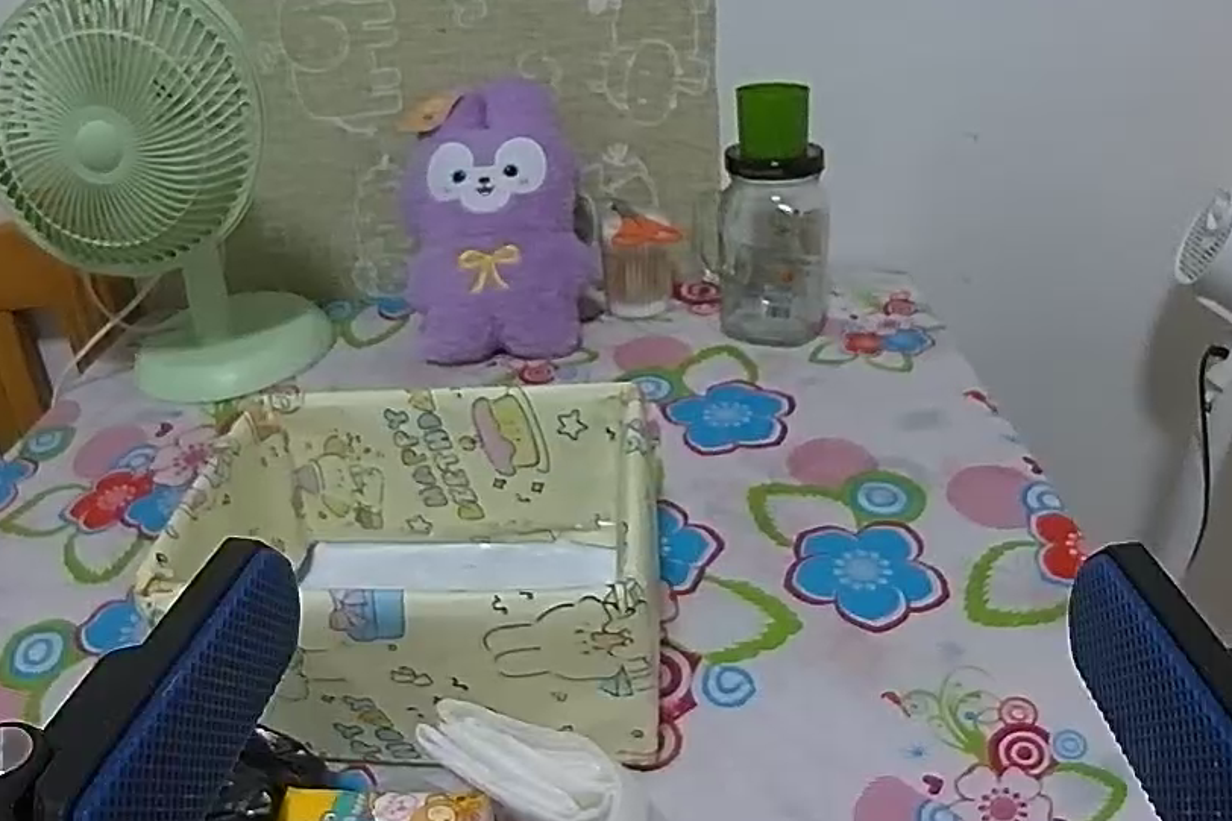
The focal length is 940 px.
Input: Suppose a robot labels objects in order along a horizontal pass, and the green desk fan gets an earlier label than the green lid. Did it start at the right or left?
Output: Left.
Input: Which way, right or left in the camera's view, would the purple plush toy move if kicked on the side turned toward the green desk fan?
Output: Right.
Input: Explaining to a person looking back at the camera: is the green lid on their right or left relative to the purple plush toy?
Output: Left.
